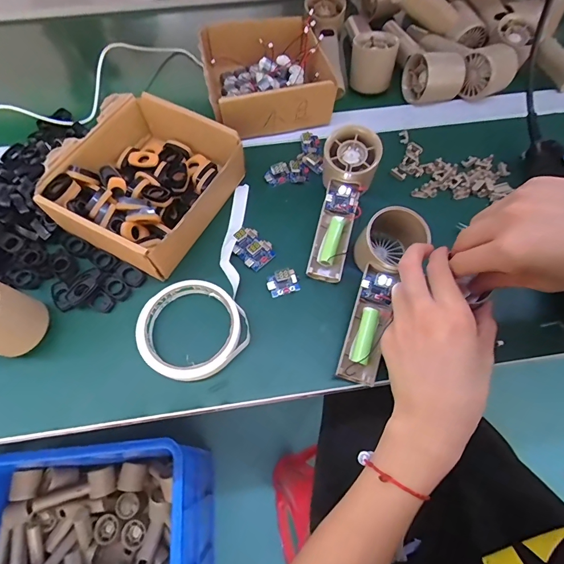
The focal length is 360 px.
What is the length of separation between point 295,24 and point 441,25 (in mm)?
195

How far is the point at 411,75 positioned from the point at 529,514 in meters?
0.527

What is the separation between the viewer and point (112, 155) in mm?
400

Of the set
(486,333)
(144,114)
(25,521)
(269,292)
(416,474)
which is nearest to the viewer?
(416,474)

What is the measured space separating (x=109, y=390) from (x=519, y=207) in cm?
34.9

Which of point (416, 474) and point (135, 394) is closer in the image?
point (416, 474)

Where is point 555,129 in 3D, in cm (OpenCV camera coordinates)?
(35.9, -20.1, 46.6)

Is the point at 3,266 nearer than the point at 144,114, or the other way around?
the point at 3,266

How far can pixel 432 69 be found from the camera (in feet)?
1.438

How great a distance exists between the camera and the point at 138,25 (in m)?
0.954

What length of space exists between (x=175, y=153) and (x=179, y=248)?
0.139m

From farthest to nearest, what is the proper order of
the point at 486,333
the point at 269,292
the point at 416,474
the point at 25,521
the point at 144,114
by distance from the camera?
the point at 25,521
the point at 144,114
the point at 269,292
the point at 486,333
the point at 416,474

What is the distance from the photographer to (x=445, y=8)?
18.41 inches

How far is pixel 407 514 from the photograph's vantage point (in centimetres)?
25.0

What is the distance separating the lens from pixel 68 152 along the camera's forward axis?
1.162 feet

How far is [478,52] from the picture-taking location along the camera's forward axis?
16.99 inches

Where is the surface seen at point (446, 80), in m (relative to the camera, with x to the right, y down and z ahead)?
(0.209, -0.256, 0.450)

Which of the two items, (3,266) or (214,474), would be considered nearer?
(3,266)

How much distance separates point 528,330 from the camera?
33.9 cm

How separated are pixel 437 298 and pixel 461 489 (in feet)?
0.838

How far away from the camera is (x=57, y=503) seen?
2.490 ft

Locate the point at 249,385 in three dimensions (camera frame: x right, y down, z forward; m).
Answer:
(-0.029, 0.094, 0.320)

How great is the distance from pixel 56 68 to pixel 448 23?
1.095 meters
